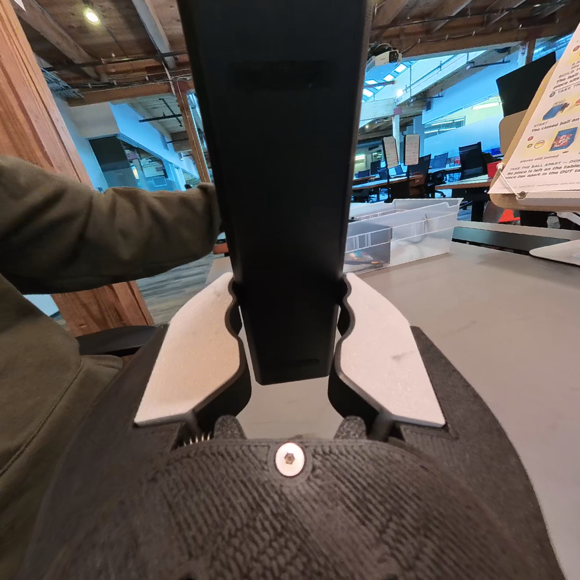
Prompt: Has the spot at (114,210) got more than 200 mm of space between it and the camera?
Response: yes

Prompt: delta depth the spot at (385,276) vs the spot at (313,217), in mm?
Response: 343

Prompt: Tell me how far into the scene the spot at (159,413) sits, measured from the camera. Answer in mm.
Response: 62

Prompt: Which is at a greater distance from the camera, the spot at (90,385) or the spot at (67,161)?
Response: spot at (67,161)

